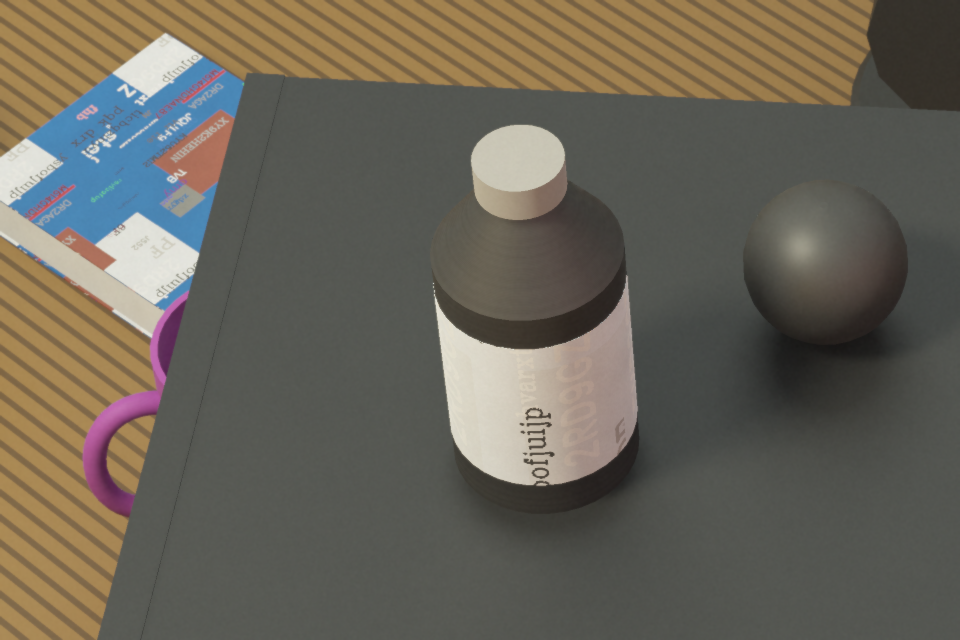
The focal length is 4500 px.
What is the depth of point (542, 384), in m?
1.47
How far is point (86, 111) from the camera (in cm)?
205.4
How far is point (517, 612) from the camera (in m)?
1.49
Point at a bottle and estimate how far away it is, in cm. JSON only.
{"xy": [535, 330], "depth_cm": 145.1}
